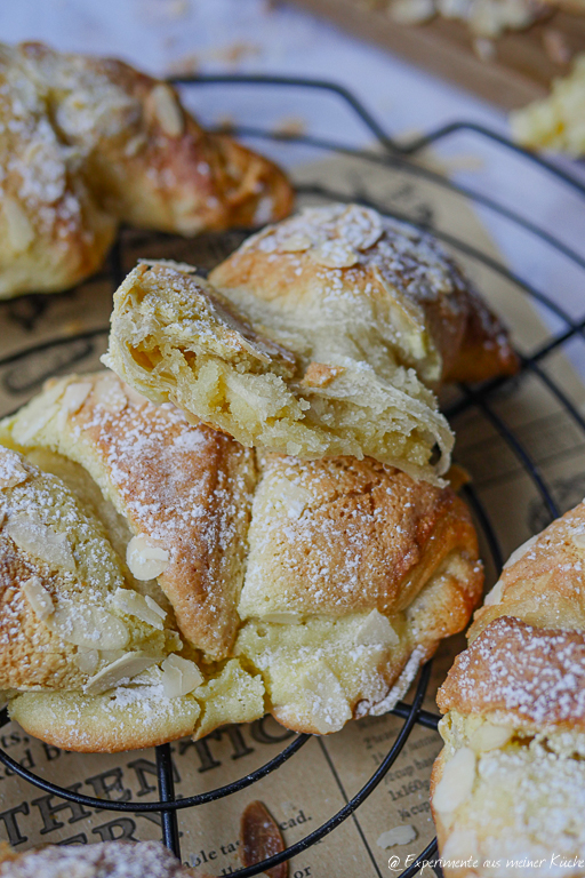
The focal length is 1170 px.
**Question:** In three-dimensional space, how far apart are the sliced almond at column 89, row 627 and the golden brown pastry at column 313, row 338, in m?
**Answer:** Around 0.079m.

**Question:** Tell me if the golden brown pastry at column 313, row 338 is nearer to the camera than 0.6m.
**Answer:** yes

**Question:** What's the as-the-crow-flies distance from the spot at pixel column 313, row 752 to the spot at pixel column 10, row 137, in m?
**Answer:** Just about 0.175m.

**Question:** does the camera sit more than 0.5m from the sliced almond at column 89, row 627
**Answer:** no

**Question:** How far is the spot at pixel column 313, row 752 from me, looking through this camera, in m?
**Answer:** It's about 0.273m away.

